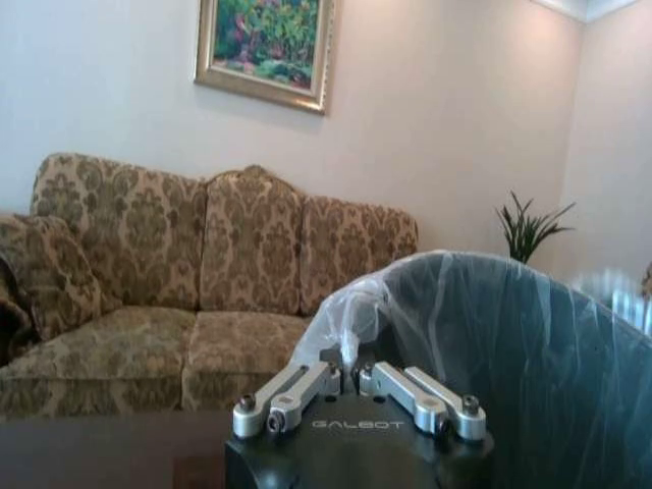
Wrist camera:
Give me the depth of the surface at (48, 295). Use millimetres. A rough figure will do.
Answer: 1166
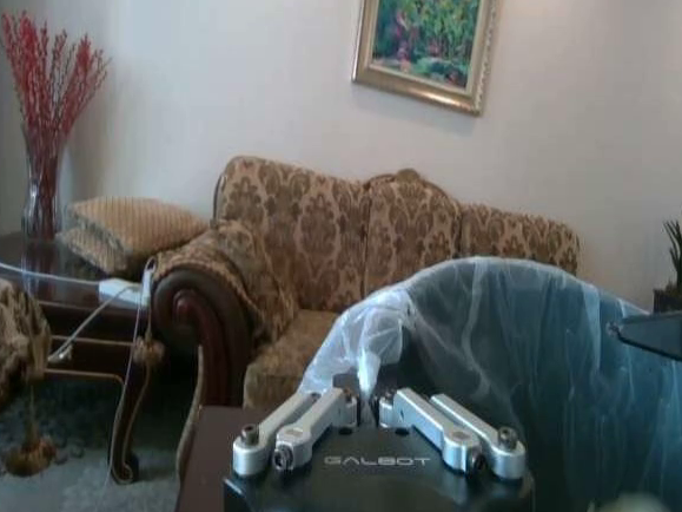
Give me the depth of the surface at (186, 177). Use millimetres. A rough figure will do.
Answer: 2073
